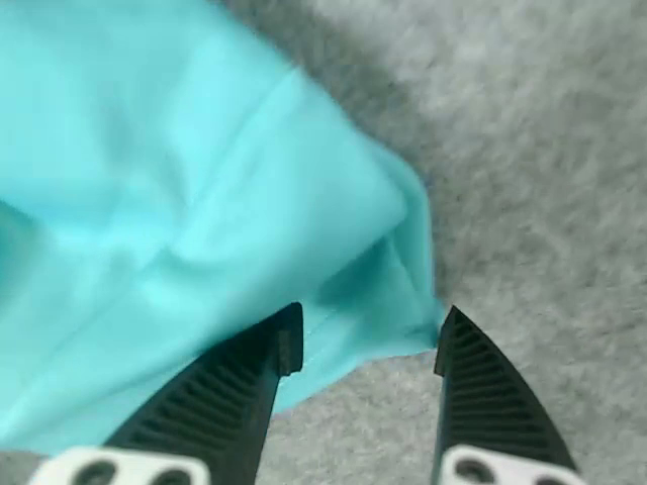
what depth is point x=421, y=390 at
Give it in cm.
15.0 centimeters
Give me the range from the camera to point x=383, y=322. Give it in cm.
12.5 centimeters
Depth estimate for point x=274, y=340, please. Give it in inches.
4.5 inches
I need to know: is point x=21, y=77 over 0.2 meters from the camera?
No
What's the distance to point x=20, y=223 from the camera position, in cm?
9.9 centimeters
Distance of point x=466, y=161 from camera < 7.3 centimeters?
No
